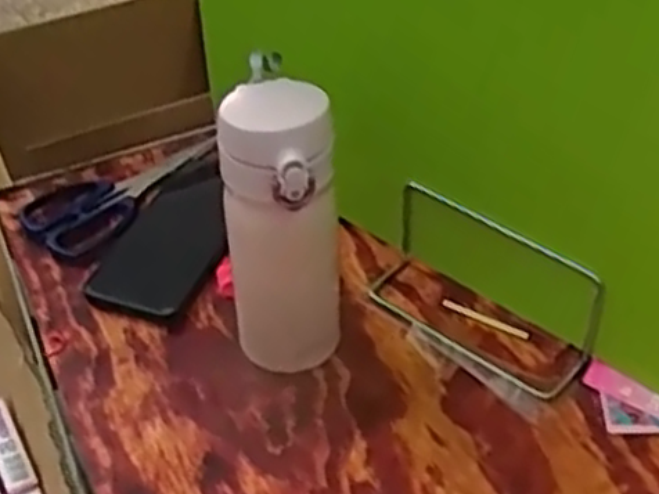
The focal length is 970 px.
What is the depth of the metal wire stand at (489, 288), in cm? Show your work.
Opposite edges: (400, 248), (594, 349)
Physical span ≈ 14.1 cm
Span in the image = √((594 − 400)² + (349 − 248)²) = 219 px
Distance from the camera = focal length × physical span ÷ span in the image = 970 × 14.1 ÷ 219 = 62.5 cm
